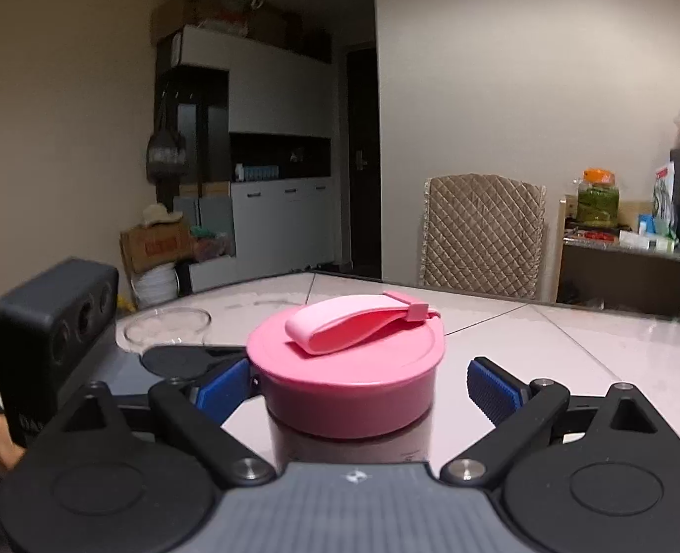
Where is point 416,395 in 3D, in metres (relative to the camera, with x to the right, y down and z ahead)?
(0.029, 0.046, 0.135)

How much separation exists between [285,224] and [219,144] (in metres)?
0.79

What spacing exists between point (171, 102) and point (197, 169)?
0.52 m

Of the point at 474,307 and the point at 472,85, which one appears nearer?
the point at 474,307

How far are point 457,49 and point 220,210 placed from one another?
1.76m

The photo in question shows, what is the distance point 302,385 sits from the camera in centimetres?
12.7

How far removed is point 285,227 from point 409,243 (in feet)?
4.71

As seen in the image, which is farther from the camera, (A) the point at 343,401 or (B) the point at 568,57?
(B) the point at 568,57

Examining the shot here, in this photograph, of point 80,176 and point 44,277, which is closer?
point 44,277

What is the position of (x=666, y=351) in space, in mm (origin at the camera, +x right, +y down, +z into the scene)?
(432, 102, 338)

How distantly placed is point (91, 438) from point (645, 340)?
0.57 metres

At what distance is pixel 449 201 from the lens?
119.0 centimetres

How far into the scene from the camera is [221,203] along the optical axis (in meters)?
2.33

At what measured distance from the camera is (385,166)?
1457 mm

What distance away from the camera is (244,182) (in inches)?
96.99

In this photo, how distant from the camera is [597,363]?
0.35 m

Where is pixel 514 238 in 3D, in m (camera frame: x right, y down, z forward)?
(0.561, -0.123, 1.092)

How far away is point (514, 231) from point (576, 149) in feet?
1.27

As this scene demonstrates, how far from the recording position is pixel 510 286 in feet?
3.67

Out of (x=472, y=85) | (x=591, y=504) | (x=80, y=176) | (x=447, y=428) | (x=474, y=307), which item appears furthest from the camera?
(x=80, y=176)

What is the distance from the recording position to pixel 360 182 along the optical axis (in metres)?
3.19

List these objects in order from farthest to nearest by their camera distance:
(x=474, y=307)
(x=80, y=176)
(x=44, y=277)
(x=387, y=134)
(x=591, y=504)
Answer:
(x=80, y=176) → (x=387, y=134) → (x=474, y=307) → (x=44, y=277) → (x=591, y=504)

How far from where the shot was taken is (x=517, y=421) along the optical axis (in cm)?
7.2
